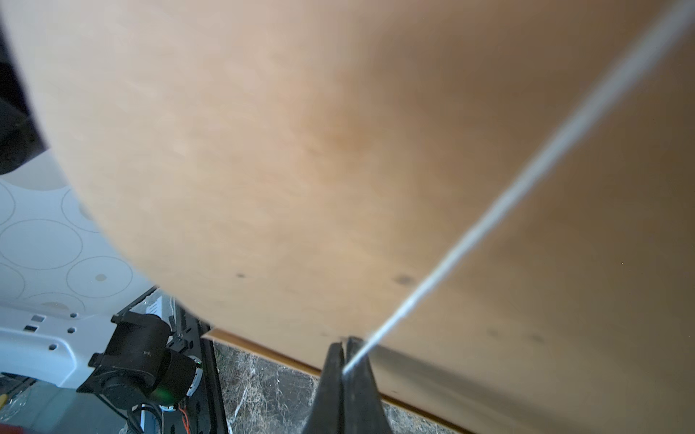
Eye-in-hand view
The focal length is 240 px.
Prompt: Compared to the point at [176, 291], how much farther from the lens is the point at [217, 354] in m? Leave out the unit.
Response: 0.309

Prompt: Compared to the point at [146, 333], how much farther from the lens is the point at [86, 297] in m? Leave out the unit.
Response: 0.219

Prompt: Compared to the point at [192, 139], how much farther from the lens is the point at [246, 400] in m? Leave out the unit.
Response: 0.303

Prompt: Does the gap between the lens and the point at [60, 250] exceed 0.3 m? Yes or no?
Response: yes

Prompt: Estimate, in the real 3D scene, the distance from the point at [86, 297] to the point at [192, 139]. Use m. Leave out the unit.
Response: 0.759

